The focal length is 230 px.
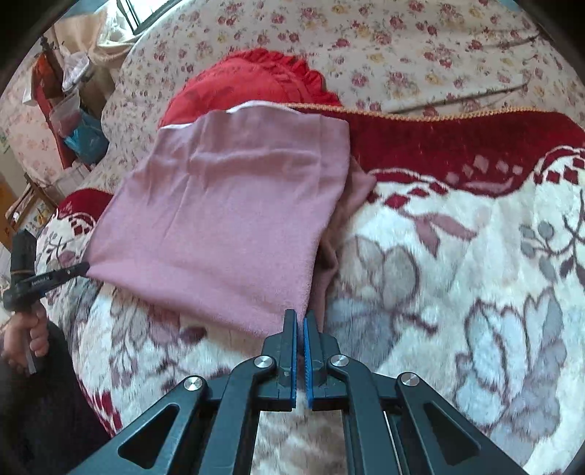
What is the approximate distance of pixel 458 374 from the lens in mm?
103

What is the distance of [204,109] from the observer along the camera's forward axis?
286 mm

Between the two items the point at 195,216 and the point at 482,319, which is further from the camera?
the point at 195,216

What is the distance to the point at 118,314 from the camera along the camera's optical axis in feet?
0.684

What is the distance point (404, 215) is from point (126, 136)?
85.4 centimetres

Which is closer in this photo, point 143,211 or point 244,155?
point 244,155

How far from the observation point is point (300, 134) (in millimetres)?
224

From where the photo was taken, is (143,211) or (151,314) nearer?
(151,314)

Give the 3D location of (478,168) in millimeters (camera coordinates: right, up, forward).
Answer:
(241, 119, 203)

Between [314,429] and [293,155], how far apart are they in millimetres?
236

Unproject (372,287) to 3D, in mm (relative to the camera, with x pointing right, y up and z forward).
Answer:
(57, -20, 156)

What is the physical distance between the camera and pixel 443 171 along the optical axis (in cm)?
22.3

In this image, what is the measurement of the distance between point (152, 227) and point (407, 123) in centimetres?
36.0

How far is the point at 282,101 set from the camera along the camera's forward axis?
255 mm

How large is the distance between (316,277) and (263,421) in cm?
10.9

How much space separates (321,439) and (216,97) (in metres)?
0.423

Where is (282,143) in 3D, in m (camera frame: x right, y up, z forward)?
(-0.013, 0.125, 0.221)

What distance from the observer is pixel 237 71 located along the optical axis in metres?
0.259

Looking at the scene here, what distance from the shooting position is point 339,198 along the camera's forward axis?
0.199m

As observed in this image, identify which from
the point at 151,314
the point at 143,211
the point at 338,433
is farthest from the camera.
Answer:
the point at 143,211

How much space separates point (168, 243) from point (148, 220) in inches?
2.72

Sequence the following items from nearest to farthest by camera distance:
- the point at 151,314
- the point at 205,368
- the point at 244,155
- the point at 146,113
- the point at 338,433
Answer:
1. the point at 338,433
2. the point at 205,368
3. the point at 151,314
4. the point at 244,155
5. the point at 146,113

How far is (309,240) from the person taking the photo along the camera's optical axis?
16.6 centimetres
